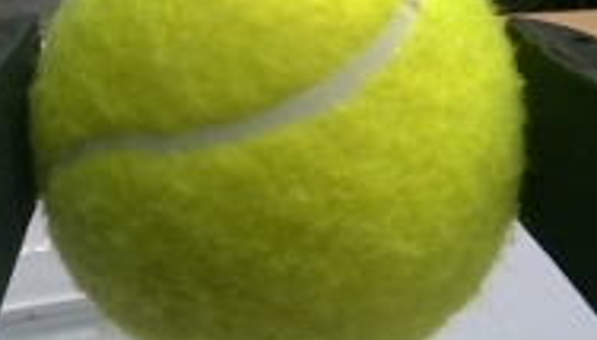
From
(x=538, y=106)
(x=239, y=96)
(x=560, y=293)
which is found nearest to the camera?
(x=239, y=96)

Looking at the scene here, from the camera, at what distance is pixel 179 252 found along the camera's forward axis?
0.081 metres

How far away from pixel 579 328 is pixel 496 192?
279 millimetres

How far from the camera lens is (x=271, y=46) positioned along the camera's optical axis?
0.078 metres

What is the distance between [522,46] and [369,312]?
47mm

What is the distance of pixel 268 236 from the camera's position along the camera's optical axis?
0.260 feet

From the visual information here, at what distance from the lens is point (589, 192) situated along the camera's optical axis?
9.4 cm

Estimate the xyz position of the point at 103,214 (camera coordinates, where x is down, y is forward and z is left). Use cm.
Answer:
(0.6, 8.4, 2.4)

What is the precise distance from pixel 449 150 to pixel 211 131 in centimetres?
2.8

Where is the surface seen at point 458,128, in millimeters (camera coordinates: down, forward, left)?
(-5, 84, -19)

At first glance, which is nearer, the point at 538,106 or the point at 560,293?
the point at 538,106

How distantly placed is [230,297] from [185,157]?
0.057 feet

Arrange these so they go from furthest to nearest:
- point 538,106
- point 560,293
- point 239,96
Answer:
point 560,293 > point 538,106 > point 239,96

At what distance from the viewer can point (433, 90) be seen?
0.083m

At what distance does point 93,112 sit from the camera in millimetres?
84

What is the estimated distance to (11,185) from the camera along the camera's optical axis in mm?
91

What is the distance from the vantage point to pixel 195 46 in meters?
0.078

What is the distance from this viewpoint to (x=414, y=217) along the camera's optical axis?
82 mm

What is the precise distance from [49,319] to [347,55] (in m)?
0.230

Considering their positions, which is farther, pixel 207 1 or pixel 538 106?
pixel 538 106

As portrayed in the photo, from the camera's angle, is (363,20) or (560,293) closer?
(363,20)

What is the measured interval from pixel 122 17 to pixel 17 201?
31mm

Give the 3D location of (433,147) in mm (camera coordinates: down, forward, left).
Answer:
(-3, 83, -15)
